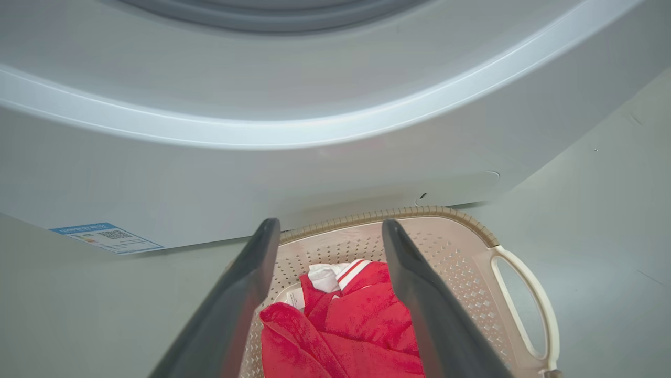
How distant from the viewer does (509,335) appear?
24.1 centimetres

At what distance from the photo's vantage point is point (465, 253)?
0.274m

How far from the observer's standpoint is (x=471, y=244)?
263 mm

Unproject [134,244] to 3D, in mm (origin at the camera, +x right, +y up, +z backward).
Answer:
(-238, -52, -296)

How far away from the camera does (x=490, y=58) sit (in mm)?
181

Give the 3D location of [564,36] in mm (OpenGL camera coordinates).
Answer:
(156, 113, -167)

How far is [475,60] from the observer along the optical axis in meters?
0.181

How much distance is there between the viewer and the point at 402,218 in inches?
10.00

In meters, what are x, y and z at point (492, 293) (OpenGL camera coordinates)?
(0.159, -0.094, -0.258)

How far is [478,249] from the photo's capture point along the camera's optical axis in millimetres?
260

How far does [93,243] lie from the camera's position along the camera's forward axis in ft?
0.933

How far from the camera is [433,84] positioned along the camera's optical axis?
7.76 inches
